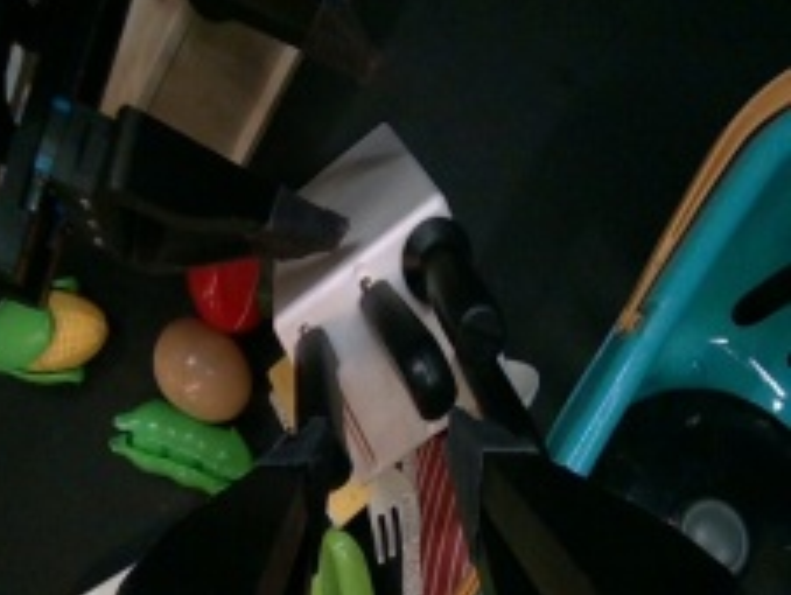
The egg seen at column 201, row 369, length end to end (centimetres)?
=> Looks like 5.2 cm.
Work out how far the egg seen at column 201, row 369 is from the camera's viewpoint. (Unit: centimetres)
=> Somewhere near 29.4 cm.
